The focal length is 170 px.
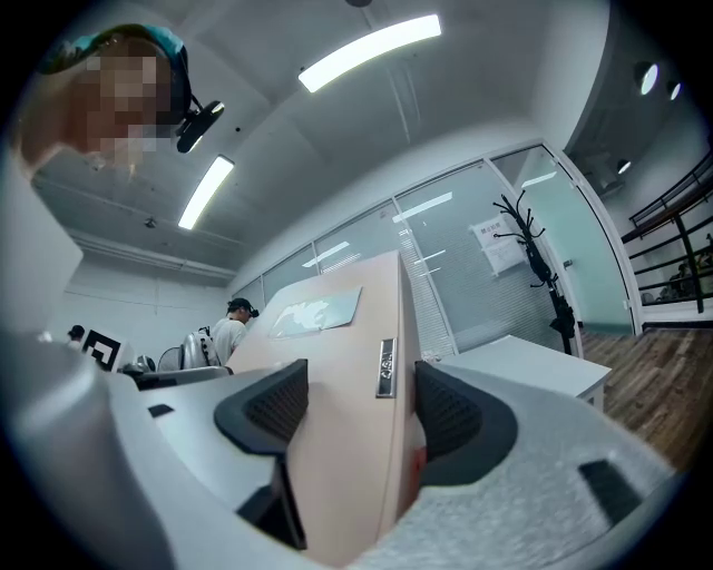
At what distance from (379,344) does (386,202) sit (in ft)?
5.81

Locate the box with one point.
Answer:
[347, 446]

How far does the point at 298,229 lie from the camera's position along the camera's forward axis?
83.41 inches

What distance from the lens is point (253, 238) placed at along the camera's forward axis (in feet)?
8.56

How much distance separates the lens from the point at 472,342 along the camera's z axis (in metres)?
1.11

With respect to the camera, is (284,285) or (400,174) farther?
(284,285)

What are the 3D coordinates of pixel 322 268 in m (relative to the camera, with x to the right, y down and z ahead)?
(-0.400, -0.102, 1.851)

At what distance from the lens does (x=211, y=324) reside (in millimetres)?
2276

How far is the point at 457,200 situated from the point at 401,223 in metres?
0.57

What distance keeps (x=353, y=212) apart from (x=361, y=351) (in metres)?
1.85

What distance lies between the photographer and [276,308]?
181 millimetres

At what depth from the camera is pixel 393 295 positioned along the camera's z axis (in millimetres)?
122

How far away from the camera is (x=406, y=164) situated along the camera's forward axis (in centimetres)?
159.3

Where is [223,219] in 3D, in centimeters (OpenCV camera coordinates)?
(-242.2, -104.5, 242.9)

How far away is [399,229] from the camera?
5.053 ft

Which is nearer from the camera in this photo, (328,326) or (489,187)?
(328,326)

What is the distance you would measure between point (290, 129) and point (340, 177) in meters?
0.95
